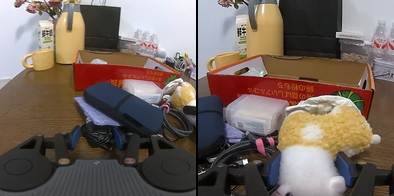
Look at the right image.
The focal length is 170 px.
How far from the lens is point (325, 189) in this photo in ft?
0.31

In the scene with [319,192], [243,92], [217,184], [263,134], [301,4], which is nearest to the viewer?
[217,184]

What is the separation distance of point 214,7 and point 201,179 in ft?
3.70

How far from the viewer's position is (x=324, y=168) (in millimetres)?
107

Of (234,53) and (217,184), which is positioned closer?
(217,184)

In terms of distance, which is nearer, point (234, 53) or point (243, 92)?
point (243, 92)

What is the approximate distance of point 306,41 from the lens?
0.62 metres

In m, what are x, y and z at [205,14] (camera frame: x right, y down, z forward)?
(-0.628, -0.585, 0.909)

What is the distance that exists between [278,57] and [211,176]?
449 mm

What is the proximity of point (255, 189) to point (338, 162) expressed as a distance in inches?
2.86

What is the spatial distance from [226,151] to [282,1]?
63.3cm

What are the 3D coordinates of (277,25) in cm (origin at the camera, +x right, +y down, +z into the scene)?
(-6.7, -25.4, 53.8)

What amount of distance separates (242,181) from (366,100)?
19.8 centimetres

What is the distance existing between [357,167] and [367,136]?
6.0 cm

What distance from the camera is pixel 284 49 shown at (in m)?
0.67

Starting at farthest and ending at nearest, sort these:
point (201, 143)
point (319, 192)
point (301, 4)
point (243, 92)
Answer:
point (301, 4) → point (243, 92) → point (201, 143) → point (319, 192)

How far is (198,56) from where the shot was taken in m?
1.07

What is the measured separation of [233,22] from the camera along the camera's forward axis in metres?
0.85

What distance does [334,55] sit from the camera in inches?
23.24

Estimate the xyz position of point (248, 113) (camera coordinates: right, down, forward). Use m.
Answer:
(-0.068, 0.021, 0.230)

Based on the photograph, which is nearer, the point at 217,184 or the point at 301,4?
the point at 217,184

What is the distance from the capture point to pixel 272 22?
522 mm

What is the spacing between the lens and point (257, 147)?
0.630ft
